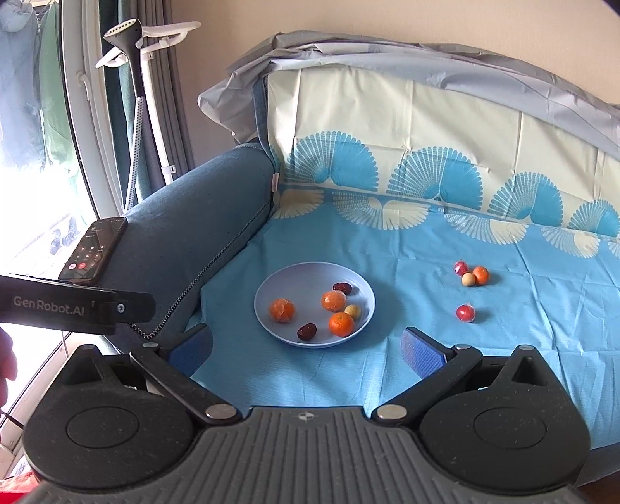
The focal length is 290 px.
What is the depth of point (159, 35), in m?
0.570
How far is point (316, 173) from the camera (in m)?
0.799
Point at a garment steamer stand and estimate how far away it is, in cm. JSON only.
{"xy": [171, 34], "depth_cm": 58.3}
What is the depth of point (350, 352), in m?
0.414
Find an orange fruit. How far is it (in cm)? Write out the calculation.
Position in the image: (341, 322)
Opposite edges: (328, 324), (354, 324)
Size in pixels = 354 - 328 = 26 px
Real size ≈ 4.0 cm
Distance from the camera = focal length · real size / size in pixels = 290 · 4.0 / 26 = 44.6 cm
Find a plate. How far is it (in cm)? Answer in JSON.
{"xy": [302, 282], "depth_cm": 54.0}
